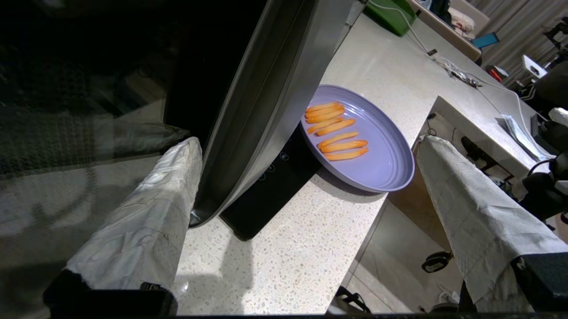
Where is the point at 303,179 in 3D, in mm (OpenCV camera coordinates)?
(23, 19, 349)

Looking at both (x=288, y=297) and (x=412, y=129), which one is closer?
(x=288, y=297)

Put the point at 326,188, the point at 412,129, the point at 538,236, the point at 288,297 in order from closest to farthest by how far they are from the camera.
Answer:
the point at 538,236
the point at 288,297
the point at 326,188
the point at 412,129

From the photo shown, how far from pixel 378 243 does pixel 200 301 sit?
131.3 cm

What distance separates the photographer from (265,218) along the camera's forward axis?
293 mm

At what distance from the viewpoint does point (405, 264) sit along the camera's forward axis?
1.39 metres

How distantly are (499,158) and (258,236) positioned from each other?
0.73m

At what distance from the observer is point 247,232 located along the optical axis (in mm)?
276

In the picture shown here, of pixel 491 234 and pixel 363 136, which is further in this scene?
pixel 363 136

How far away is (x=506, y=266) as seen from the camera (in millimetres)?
74

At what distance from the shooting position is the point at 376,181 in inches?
15.69

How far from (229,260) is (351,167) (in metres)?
0.21

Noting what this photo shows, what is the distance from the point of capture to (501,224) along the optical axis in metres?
0.08

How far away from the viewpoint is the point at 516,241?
0.07m

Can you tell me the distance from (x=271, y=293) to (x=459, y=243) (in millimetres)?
196

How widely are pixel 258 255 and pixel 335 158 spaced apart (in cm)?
17.4

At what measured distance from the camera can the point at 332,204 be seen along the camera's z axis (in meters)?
0.35

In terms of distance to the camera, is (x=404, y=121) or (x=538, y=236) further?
(x=404, y=121)

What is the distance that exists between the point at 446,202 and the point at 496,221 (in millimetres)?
24

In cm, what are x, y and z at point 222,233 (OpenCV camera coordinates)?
(-5.8, 6.5, 26.9)

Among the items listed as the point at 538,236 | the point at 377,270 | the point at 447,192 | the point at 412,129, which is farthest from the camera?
the point at 377,270

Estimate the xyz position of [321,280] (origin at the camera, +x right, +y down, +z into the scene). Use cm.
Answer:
(3.6, 11.6, 28.6)

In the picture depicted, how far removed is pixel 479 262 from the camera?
85mm
